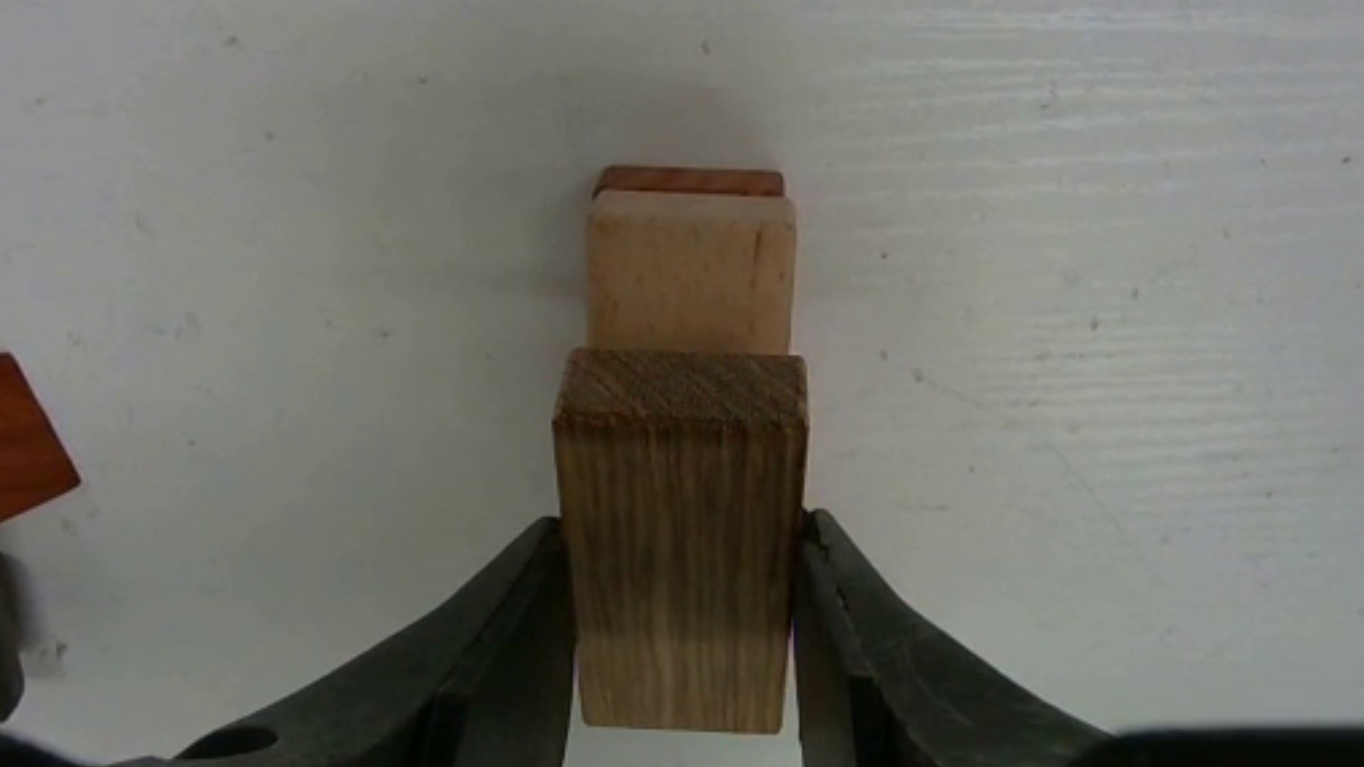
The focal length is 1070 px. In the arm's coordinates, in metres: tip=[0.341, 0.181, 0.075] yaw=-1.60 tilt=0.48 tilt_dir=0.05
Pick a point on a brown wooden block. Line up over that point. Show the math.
Brown wooden block: pixel (682, 520)
Where the gripper would land: (686, 529)
Error right in the picture ≈ 0.001 m
Error up in the picture ≈ 0.009 m
Picture right, in the arm's axes = (cos(yaw), sin(yaw)) = (cos(-1.60), sin(-1.60)) = (-0.029, -1.000)
Picture up, in the arm's axes = (-sin(yaw), cos(yaw)) = (1.000, -0.029)
Move = error right × picture right + error up × picture up = 0.001 × (-0.029, -1.000) + 0.009 × (1.000, -0.029) = (0.009, -0.001) m
Target = tip + move = (0.341, 0.181) + (0.009, -0.001) = (0.350, 0.180) m
Length of the move = √(0.009² + (-0.001)²) = 0.009 m
Lined up before moving (within 0.02 m)? 0.009 < 0.02, so yes
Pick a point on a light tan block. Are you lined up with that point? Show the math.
Light tan block: pixel (692, 273)
Where the gripper would land: (686, 529)
Error right in the picture ≈ 0.001 m
Error up in the picture ≈ 0.033 m
Picture right, in the arm's axes = (cos(yaw), sin(yaw)) = (cos(-1.60), sin(-1.60)) = (-0.029, -1.000)
Picture up, in the arm's axes = (-sin(yaw), cos(yaw)) = (1.000, -0.029)
Move = error right × picture right + error up × picture up = 0.001 × (-0.029, -1.000) + 0.033 × (1.000, -0.029) = (0.033, -0.002) m
Target = tip + move = (0.341, 0.181) + (0.033, -0.002) = (0.374, 0.179) m
Length of the move = √(0.033² + (-0.002)²) = 0.033 m
Lined up (within 0.02 m)? 0.033 ≥ 0.02, so no
